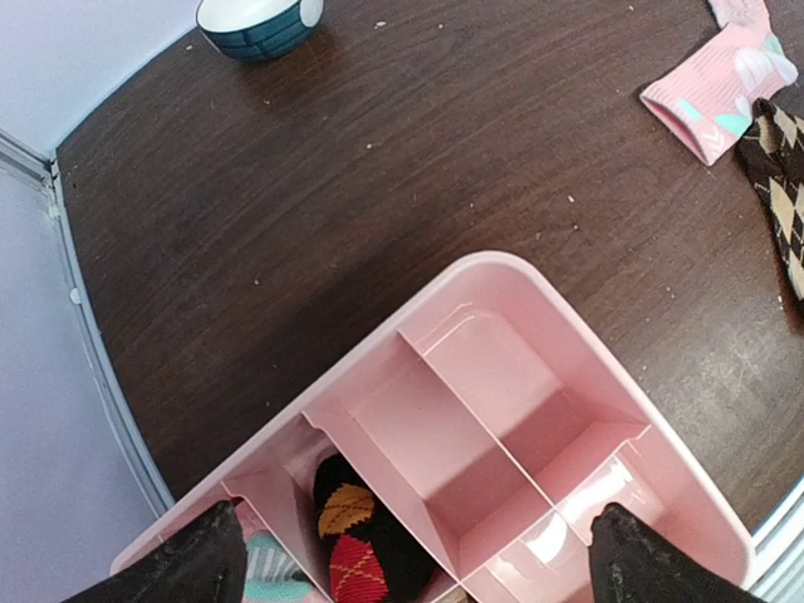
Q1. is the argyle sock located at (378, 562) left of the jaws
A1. Yes.

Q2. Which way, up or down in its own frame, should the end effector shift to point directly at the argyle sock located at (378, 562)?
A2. Down.

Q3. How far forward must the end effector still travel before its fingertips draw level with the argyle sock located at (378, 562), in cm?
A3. ~5.1cm.

